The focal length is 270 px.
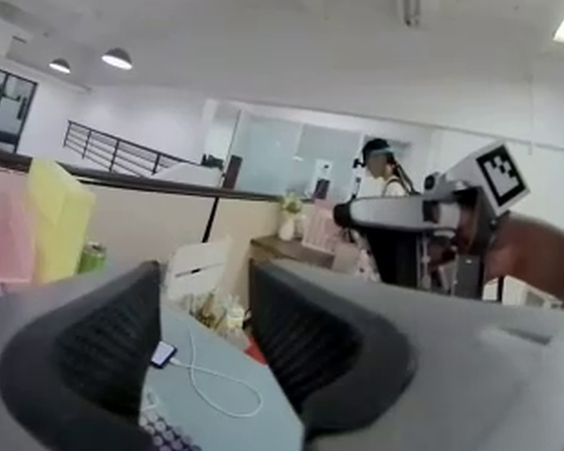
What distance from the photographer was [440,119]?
3.012m

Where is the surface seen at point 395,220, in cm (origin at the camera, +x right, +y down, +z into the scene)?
(10.6, -0.2, 27.2)

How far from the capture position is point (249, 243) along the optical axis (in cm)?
182.1

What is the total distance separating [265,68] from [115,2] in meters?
3.004

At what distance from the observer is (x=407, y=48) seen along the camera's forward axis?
299.5 centimetres

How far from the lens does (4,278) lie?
0.202m

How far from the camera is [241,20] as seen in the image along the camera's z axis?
350.3 centimetres

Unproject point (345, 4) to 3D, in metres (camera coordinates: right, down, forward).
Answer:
(1.068, -2.835, 3.015)

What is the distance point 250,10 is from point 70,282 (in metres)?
4.720

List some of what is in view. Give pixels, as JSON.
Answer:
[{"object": "calculator", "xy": [170, 446]}]

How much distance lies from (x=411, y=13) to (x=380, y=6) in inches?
20.85

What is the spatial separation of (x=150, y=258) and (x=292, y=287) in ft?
3.625

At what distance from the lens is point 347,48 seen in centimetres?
319.8

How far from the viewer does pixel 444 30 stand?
2827 mm

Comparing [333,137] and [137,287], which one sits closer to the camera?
[137,287]

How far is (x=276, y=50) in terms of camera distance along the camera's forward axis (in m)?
3.449

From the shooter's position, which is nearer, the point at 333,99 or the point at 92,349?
the point at 92,349

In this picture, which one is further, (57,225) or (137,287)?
(57,225)
